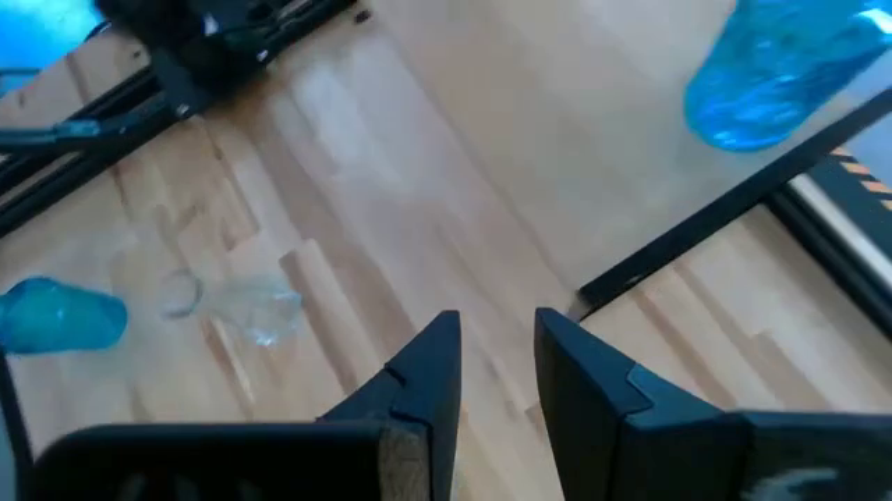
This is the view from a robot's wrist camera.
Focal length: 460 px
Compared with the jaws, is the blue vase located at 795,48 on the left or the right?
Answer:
The lateral correction needed for the blue vase located at 795,48 is to the right.
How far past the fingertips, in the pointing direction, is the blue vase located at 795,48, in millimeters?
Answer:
The remaining forward travel before the fingers are even with the blue vase located at 795,48 is 111 mm.
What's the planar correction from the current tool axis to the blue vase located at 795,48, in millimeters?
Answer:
Aligning the claw with the blue vase located at 795,48 in the gripper's frame takes 132 mm right and 70 mm up.
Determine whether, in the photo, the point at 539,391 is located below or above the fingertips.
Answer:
The point at 539,391 appears below the fingertips in the photo.
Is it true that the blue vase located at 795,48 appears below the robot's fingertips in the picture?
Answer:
No.
